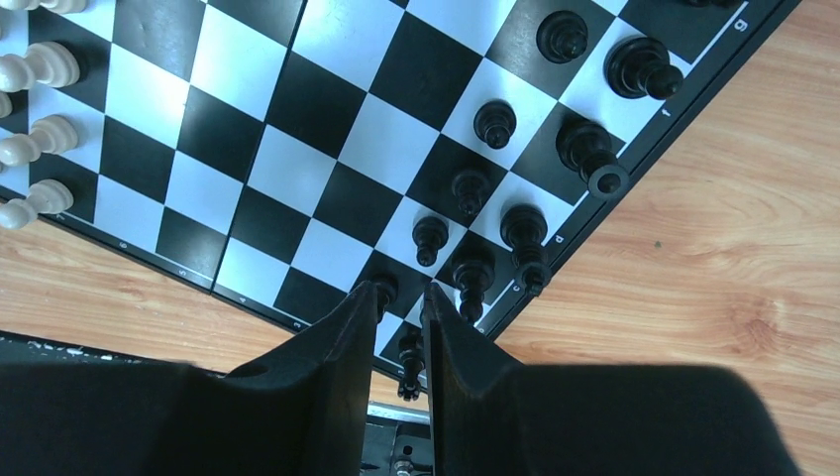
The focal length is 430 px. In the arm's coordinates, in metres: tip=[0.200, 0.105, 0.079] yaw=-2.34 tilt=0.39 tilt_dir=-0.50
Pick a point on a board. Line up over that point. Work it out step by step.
Board: pixel (269, 116)
Going straight down, the gripper lands at: (413, 234)
Error right in the picture ~ -0.058 m
Error up in the picture ~ 0.050 m
Picture right, in the arm's axes = (cos(yaw), sin(yaw)) = (cos(-2.34), sin(-2.34)) = (-0.696, -0.718)
Picture up, in the arm's axes = (-sin(yaw), cos(yaw)) = (0.718, -0.696)
Move = error right * picture right + error up * picture up = -0.058 * (-0.696, -0.718) + 0.050 * (0.718, -0.696) = (0.076, 0.007) m
Target = tip + move = (0.200, 0.105) + (0.076, 0.007) = (0.276, 0.112) m
Distance to move = sqrt(0.076**2 + 0.007**2) = 0.076 m
Lined up to begin with (within 0.02 m)? 0.076 >= 0.02, so no
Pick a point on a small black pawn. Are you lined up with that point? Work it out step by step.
Small black pawn: pixel (561, 32)
Going straight down, the gripper lands at: (413, 234)
Error right in the picture ~ 0.049 m
Error up in the picture ~ 0.081 m
Picture right, in the arm's axes = (cos(yaw), sin(yaw)) = (cos(-2.34), sin(-2.34)) = (-0.696, -0.718)
Picture up, in the arm's axes = (-sin(yaw), cos(yaw)) = (0.718, -0.696)
Move = error right * picture right + error up * picture up = 0.049 * (-0.696, -0.718) + 0.081 * (0.718, -0.696) = (0.024, -0.092) m
Target = tip + move = (0.200, 0.105) + (0.024, -0.092) = (0.224, 0.013) m
Distance to move = sqrt(0.024**2 + (-0.092)**2) = 0.095 m
Lined up (within 0.02 m)? 0.095 >= 0.02, so no
